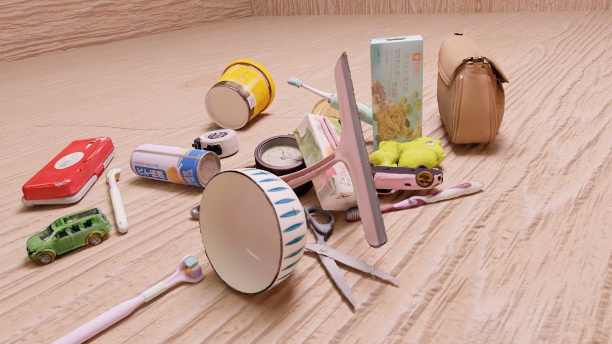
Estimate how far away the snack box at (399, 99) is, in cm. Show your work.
Endpoints: (396, 36), (396, 141)
Physical size ≈ 15.8 cm
Size in pixels = 141 - 36 = 105 px
Focal length ≈ 440 px
Depth = focal length * physical size / size in pixels = 440 * 15.8 / 105 = 66.2 cm
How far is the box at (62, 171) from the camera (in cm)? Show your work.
Endpoints: (30, 206), (108, 137)
Physical size ≈ 16.6 cm
Size in pixels = sqrt((108 - 30)^2 + (206 - 137)^2) = 104 px
Depth = focal length * physical size / size in pixels = 440 * 16.6 / 104 = 70.2 cm
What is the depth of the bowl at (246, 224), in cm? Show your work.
Endpoints: (252, 168), (252, 294)
Physical size ≈ 12.1 cm
Size in pixels = 294 - 168 = 126 px
Depth = focal length * physical size / size in pixels = 440 * 12.1 / 126 = 42.3 cm
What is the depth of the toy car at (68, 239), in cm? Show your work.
Endpoints: (26, 251), (108, 220)
Physical size ≈ 10.2 cm
Size in pixels = sqrt((108 - 26)^2 + (251 - 220)^2) = 88 px
Depth = focal length * physical size / size in pixels = 440 * 10.2 / 88 = 51.0 cm
